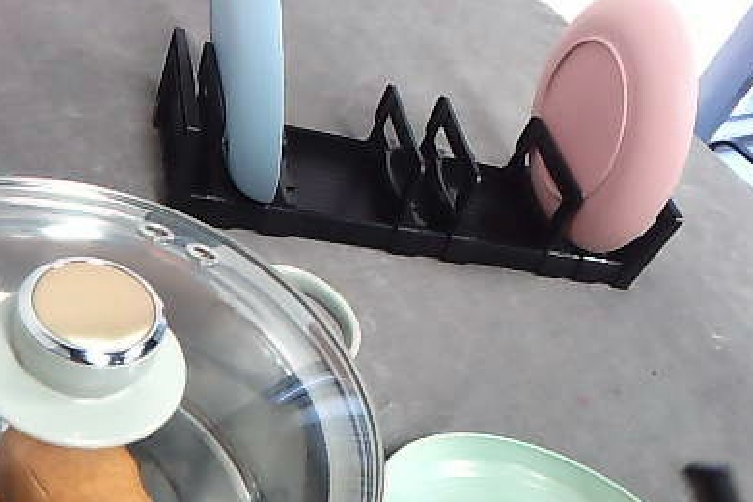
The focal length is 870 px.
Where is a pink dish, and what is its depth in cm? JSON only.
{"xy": [618, 82], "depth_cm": 64.4}
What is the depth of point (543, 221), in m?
0.736
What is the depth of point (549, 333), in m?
0.689
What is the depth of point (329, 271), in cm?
64.8
